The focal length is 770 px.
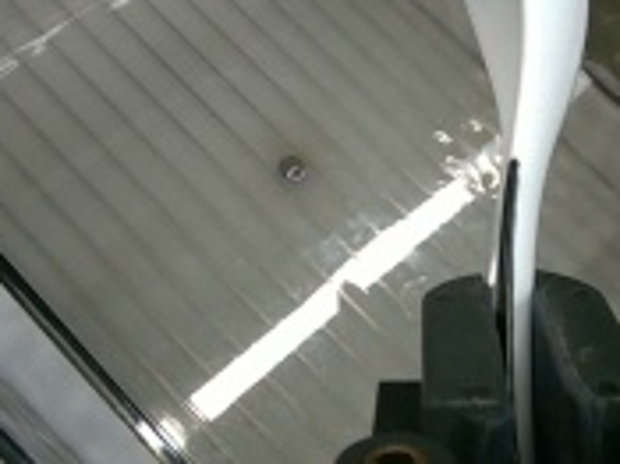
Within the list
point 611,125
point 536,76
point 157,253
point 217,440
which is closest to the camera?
point 536,76

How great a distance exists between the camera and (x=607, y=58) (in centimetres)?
23.9

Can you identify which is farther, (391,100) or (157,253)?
(391,100)

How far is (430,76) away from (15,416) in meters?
0.15

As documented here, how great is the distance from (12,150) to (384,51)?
0.373 ft

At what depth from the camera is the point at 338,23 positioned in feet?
0.84

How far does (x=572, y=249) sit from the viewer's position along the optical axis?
0.741ft

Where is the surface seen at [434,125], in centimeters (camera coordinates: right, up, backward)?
(3.9, 3.3, -24.2)

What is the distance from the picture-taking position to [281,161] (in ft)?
0.77

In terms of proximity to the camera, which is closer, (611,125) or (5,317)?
(5,317)

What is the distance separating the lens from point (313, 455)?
201mm

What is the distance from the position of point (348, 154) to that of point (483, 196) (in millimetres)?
43

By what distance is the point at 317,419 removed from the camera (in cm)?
20.4

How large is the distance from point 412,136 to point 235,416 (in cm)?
10.0

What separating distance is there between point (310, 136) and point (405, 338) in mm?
69

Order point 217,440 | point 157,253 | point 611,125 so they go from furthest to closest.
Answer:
point 611,125, point 157,253, point 217,440

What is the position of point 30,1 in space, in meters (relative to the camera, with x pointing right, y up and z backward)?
(-0.082, 0.069, -0.254)

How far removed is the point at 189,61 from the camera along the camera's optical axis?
0.25 metres

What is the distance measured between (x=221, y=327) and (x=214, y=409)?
22 millimetres

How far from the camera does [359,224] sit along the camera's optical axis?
0.745 feet

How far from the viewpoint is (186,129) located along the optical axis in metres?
0.24

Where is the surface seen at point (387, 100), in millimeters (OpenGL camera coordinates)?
(25, 41, -245)

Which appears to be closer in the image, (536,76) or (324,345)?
(536,76)
